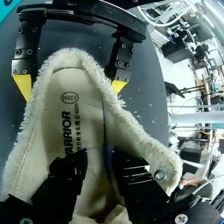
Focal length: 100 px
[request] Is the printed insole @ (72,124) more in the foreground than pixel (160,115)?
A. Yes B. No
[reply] A
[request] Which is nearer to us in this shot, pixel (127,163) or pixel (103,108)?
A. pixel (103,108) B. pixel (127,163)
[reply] B
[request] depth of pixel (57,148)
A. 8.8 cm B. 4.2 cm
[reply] A
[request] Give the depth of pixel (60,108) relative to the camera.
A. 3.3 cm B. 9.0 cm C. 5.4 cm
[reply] B
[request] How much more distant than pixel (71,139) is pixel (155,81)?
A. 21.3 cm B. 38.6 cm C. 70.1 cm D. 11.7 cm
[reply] D
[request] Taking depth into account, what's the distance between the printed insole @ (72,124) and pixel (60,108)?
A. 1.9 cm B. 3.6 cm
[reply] A
